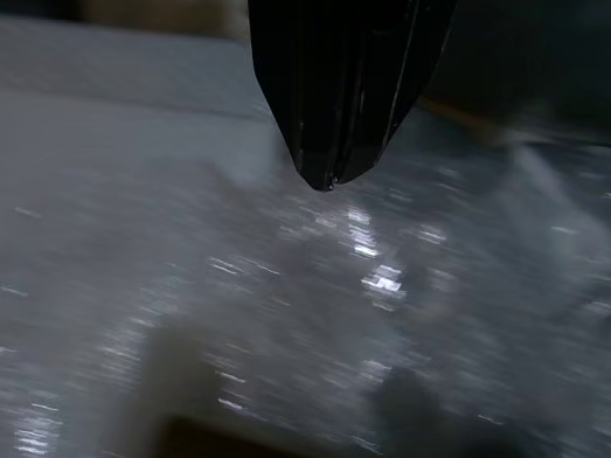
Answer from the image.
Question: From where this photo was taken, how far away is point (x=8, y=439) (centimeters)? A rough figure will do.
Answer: 30 centimeters

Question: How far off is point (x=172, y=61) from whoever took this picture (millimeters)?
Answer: 306 millimeters

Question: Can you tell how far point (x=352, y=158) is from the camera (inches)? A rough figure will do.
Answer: 4 inches

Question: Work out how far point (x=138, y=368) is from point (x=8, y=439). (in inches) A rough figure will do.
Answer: 4 inches

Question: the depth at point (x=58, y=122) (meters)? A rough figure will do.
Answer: 0.30 meters

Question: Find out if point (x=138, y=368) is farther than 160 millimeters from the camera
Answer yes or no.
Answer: Yes

